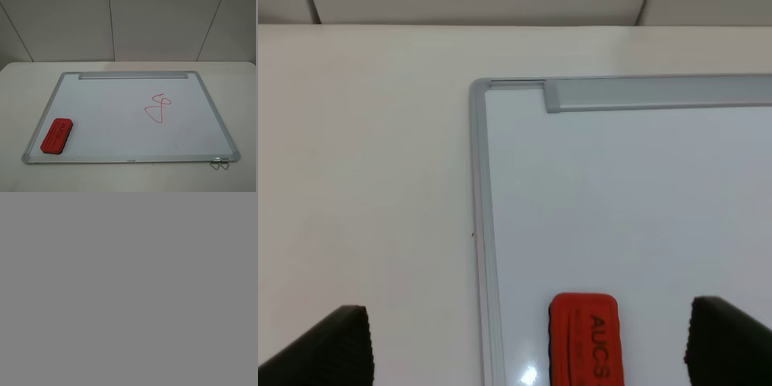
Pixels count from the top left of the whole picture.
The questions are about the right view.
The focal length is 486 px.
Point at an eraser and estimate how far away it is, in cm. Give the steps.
Location: (586, 338)
Endpoints: (550, 338), (620, 338)
Apparent size = 620 - 550 = 70 px
True size ≈ 4.9 cm
Distance from the camera = focal length · true size / apparent size = 486 · 4.9 / 70 = 34.0 cm
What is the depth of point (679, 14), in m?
0.530
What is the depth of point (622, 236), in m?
0.408
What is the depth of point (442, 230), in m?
0.403
